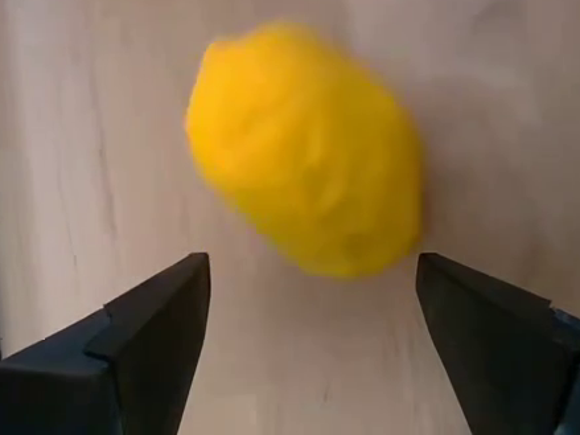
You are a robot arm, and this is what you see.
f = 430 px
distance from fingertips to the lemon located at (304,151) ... 0.037 m.
